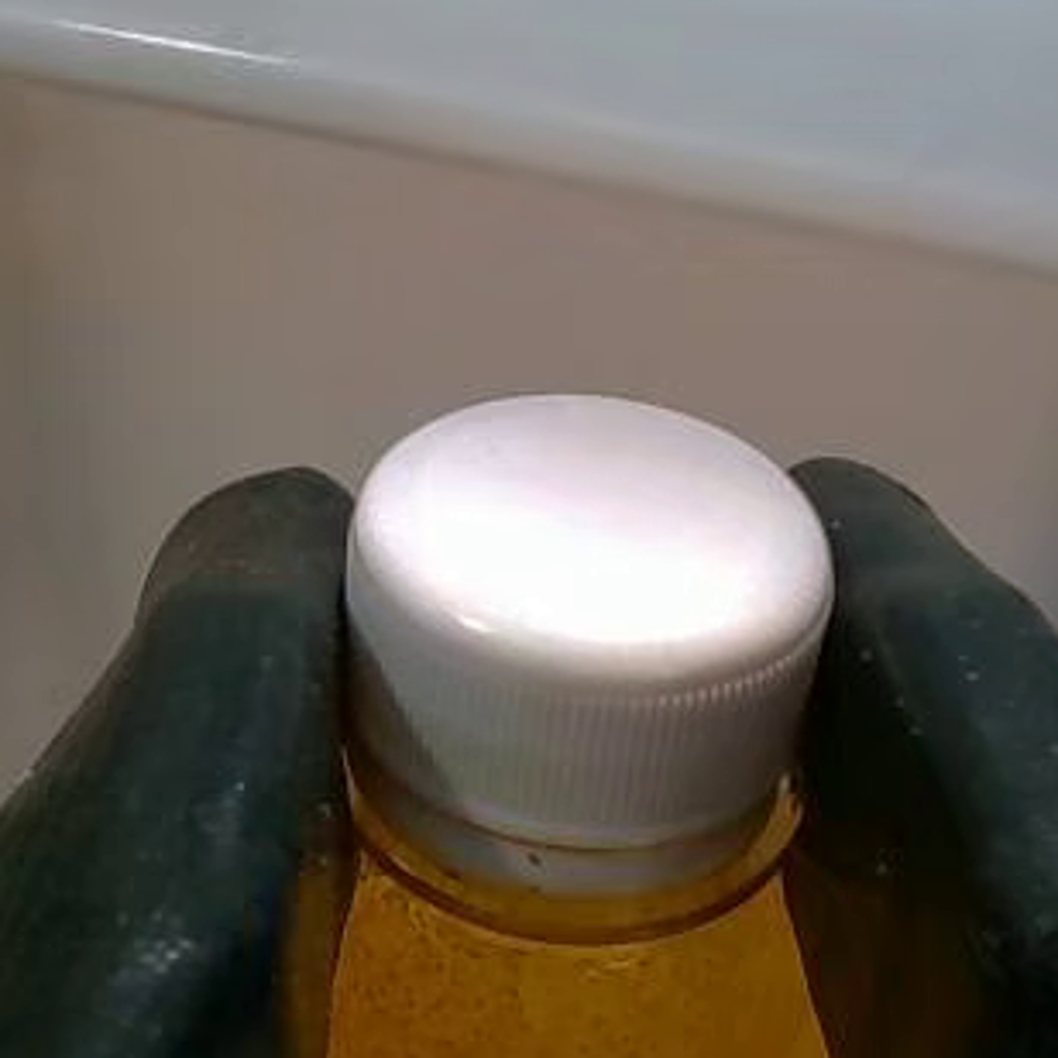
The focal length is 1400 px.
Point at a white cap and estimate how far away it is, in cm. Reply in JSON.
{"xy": [589, 582], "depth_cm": 7.5}
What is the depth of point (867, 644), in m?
0.074
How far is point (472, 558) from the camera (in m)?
0.076
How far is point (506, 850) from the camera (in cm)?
7.6
